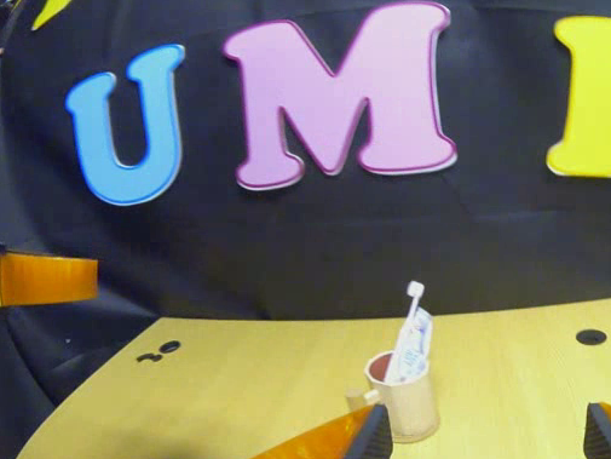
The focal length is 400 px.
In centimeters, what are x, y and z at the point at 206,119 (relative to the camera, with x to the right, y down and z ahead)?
(-19.0, -20.8, 64.7)

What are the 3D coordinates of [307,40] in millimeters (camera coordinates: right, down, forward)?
(-27, -335, 565)

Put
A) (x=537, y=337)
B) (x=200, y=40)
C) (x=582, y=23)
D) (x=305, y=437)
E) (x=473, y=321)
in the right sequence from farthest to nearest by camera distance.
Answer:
(x=473, y=321) → (x=200, y=40) → (x=537, y=337) → (x=582, y=23) → (x=305, y=437)

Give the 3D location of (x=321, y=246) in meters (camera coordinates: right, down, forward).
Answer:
(0.028, 0.034, 0.696)

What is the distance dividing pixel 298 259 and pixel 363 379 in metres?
0.271

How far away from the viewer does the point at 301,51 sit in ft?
1.872

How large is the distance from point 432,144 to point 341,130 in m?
0.145

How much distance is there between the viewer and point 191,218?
0.735 meters

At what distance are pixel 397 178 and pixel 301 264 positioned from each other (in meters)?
0.259

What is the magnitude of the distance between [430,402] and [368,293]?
330mm

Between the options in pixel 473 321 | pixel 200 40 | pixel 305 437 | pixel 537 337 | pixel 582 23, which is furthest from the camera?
pixel 473 321

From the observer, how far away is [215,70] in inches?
24.33

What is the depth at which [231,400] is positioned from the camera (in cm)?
58.6

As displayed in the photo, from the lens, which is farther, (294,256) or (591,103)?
(294,256)

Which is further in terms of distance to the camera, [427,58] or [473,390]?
[427,58]

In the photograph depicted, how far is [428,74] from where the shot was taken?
52.9cm

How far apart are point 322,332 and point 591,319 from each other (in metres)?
0.527

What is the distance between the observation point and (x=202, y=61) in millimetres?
620

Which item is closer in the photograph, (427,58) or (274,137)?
(427,58)

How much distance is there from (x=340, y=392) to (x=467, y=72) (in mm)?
593

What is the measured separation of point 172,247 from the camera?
798 mm

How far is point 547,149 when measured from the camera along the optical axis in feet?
1.669

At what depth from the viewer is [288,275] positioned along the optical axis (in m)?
0.755
